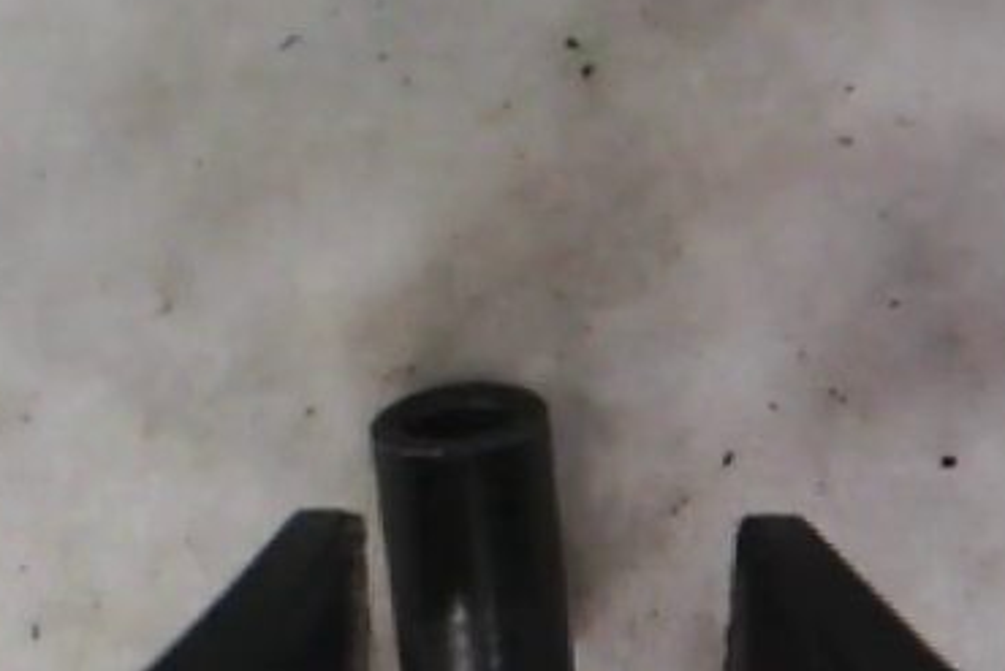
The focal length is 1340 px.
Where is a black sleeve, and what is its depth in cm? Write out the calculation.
Position in the image: (468, 582)
Edge pixels: (391, 585), (564, 567)
Apparent size = √((564 − 391)² + (585 − 567)²) = 174 px
True size ≈ 1.8 cm
Distance from the camera = focal length × true size ÷ apparent size = 1340 × 1.8 ÷ 174 = 13.9 cm
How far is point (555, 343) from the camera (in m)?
0.14
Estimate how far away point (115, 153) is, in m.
0.14
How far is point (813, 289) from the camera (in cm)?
14.3
